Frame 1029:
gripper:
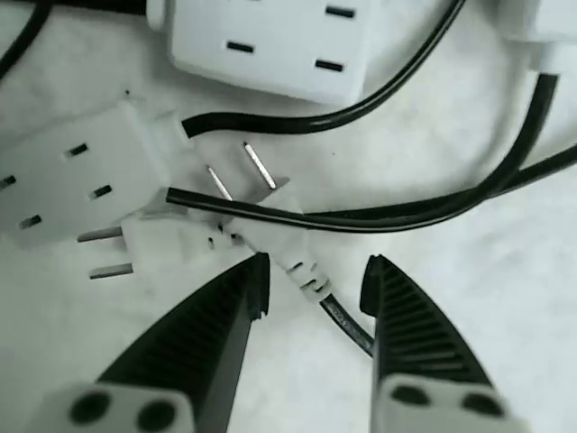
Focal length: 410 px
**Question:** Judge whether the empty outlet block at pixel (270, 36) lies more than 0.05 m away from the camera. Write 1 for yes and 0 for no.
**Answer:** 1

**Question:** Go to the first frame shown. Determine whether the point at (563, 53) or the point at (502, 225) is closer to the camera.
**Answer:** the point at (563, 53)

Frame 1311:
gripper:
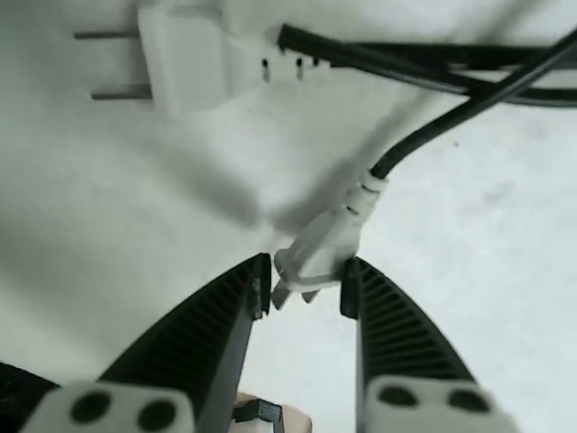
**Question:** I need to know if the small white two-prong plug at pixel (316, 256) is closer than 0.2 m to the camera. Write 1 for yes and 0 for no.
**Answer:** 1

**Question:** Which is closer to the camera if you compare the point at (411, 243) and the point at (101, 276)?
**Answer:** the point at (411, 243)

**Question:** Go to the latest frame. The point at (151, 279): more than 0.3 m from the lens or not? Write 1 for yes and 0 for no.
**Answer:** 0

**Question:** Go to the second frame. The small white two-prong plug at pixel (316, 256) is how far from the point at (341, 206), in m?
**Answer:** about 0.016 m

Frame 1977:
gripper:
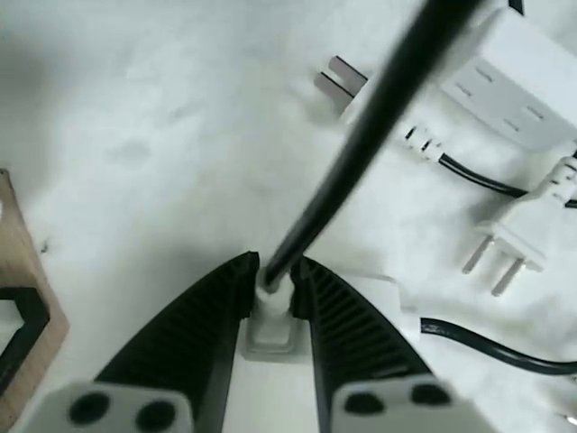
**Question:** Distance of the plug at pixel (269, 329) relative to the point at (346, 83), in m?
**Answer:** about 0.091 m

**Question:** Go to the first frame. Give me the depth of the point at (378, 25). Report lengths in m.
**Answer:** about 0.117 m

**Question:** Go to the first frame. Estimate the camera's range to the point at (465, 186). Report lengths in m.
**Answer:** about 0.131 m

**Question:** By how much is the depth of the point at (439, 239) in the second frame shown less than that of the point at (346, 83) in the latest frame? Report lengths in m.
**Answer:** 0.027 m

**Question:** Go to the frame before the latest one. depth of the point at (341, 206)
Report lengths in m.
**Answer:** about 0.111 m

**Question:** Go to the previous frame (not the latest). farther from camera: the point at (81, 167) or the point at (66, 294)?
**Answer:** the point at (66, 294)

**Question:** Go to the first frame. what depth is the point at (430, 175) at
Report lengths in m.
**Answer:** about 0.130 m

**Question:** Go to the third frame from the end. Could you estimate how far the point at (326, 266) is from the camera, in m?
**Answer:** about 0.140 m

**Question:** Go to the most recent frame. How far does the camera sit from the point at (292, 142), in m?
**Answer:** about 0.152 m

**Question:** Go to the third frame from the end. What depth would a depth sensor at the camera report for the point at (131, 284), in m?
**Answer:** about 0.142 m

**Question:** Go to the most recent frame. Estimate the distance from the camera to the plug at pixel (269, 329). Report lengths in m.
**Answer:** about 0.126 m

